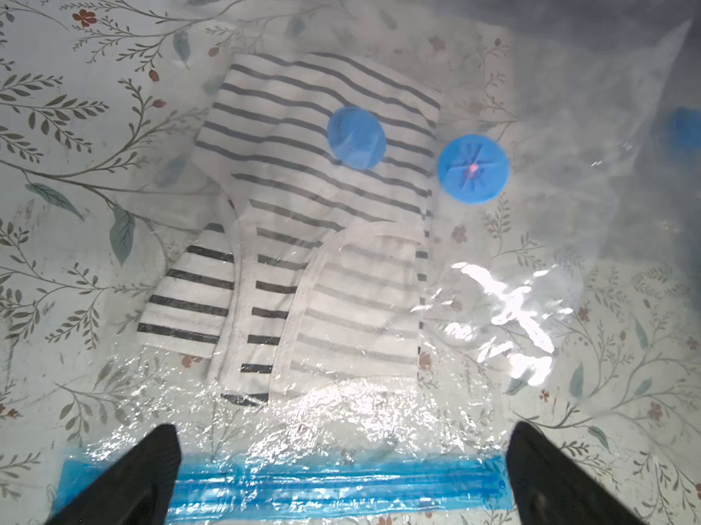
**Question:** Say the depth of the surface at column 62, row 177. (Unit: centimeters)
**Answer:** 22.4 centimeters.

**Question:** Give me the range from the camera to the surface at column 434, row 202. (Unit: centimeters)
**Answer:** 30.4 centimeters.

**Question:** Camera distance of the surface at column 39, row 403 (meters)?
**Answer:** 0.198 meters.

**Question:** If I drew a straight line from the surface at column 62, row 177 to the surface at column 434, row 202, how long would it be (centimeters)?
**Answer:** 28.7 centimeters.

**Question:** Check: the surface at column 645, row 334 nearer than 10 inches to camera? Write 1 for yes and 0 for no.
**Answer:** 0

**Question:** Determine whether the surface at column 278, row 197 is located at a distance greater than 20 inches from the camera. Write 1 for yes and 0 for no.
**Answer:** 0

